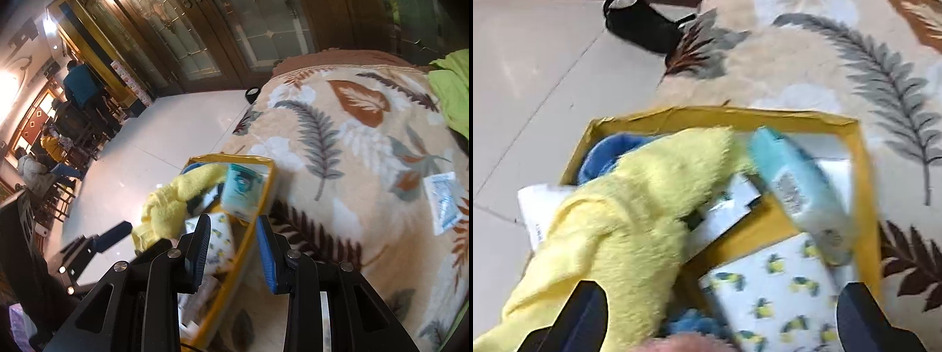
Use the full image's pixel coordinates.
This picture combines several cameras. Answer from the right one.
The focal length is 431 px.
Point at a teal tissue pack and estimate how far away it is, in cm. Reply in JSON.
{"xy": [797, 186], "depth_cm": 21.3}
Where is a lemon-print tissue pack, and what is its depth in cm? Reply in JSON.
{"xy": [776, 304], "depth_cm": 18.1}
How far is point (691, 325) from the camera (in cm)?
18.7
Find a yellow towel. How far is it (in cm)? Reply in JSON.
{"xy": [622, 235], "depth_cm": 16.0}
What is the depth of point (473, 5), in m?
1.34
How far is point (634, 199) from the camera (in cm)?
17.7
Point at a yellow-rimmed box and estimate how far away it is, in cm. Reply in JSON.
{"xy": [866, 193], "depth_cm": 23.5}
